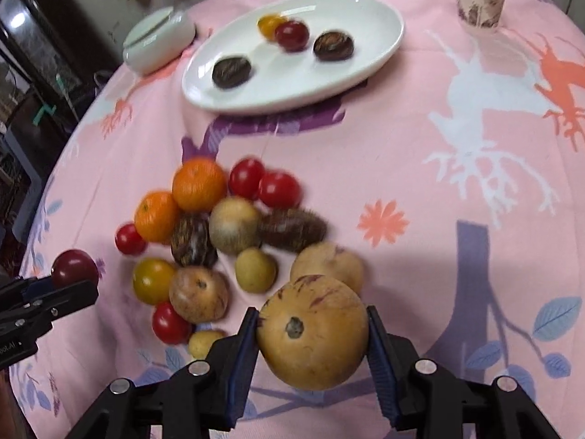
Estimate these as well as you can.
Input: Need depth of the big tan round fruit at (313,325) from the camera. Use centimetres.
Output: I'd estimate 9.6 cm.
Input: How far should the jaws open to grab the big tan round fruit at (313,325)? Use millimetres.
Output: I'd say 43 mm.
